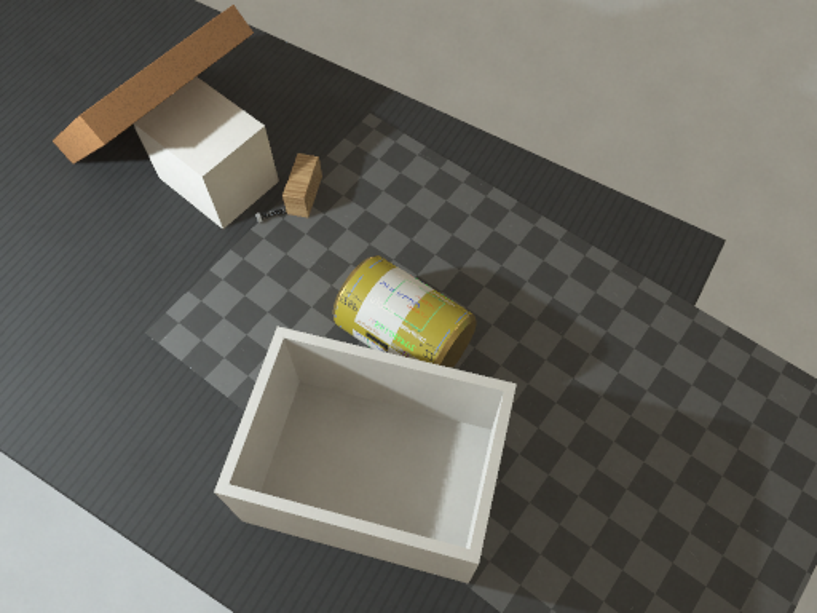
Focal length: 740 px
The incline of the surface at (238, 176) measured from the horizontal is 90°.
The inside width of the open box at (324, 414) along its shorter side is 12 cm.
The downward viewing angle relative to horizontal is 63°.
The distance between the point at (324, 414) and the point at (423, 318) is 12 cm.
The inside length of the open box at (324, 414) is 18 cm.
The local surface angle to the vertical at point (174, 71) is 46°.
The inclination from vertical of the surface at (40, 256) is 90°.
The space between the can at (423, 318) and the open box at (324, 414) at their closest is 1 cm.
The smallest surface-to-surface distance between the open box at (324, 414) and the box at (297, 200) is 17 cm.
